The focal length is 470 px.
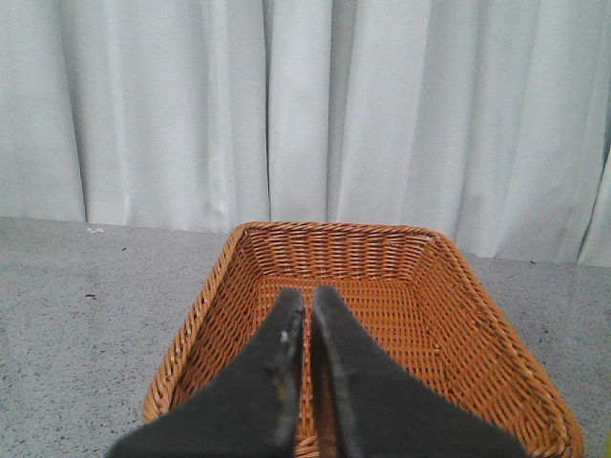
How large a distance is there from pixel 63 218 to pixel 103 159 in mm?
114

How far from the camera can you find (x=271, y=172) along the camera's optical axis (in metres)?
0.657

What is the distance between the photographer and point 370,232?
21.48 inches

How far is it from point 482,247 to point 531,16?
30.3 cm

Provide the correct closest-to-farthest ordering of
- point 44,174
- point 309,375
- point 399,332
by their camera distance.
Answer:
point 309,375
point 399,332
point 44,174

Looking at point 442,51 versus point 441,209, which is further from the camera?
point 441,209

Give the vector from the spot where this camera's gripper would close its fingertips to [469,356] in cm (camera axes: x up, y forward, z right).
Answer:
(-8.2, 25.6, 12.8)

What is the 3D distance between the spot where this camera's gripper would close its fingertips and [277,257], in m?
0.434

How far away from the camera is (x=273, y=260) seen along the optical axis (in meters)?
0.549

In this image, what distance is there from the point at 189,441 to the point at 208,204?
654 mm

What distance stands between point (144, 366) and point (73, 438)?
8.2 cm

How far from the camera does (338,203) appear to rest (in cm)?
67.1

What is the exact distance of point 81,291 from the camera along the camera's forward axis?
0.519 m

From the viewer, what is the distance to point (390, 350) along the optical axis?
0.412m

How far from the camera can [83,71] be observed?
25.88 inches

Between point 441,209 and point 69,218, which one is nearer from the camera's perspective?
point 441,209

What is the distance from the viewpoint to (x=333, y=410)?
2.96 inches

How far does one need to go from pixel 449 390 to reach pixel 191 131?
1.523 ft

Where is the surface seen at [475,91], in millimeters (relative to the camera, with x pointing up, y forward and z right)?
(156, 621, 223)

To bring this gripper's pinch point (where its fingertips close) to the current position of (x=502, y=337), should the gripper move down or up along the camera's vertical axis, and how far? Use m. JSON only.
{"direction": "down", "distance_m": 0.060}

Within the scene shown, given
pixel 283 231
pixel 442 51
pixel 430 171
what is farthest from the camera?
pixel 430 171

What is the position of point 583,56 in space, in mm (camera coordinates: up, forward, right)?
(180, 559, 327)

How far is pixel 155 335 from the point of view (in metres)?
0.444

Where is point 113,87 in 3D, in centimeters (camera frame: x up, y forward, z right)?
(16.6, 64.1, -26.1)

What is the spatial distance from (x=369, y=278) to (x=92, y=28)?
0.491 metres

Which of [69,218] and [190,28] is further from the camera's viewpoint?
[69,218]

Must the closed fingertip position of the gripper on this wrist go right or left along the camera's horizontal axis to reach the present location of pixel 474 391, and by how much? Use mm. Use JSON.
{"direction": "right", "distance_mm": 123}
